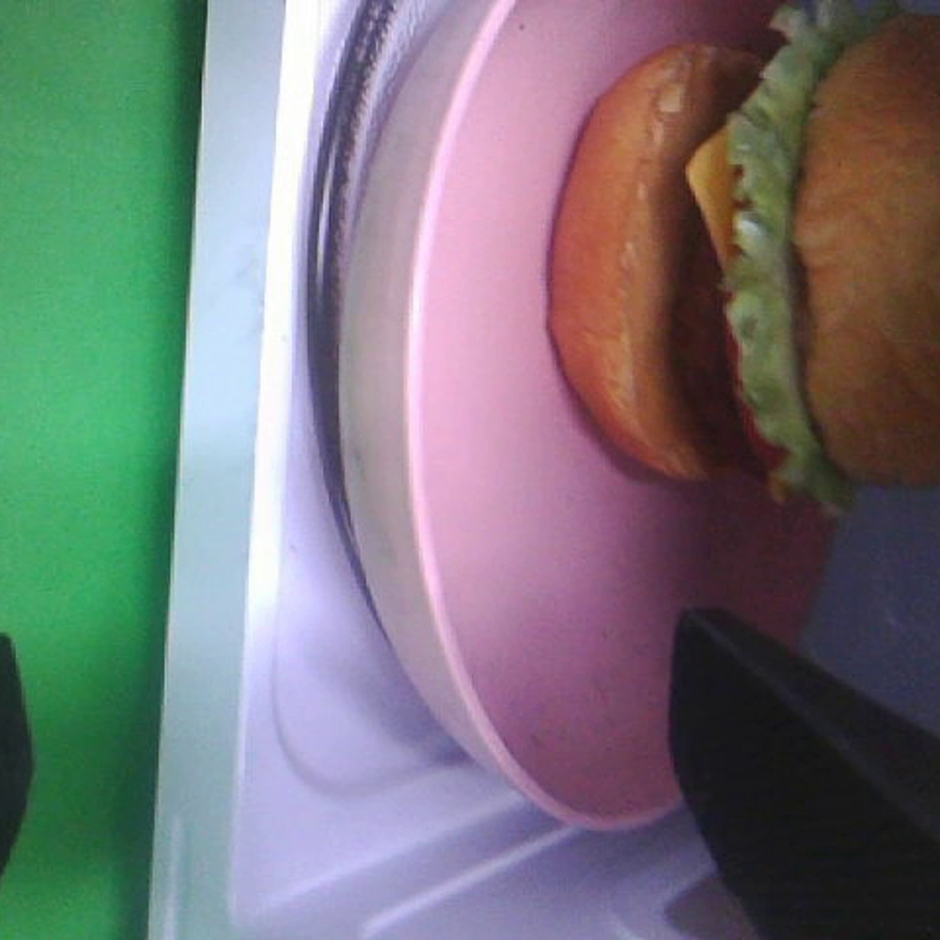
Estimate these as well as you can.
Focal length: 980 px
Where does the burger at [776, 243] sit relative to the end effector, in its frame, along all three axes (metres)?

right 0.094 meters; up 0.036 meters; forward 0.104 meters

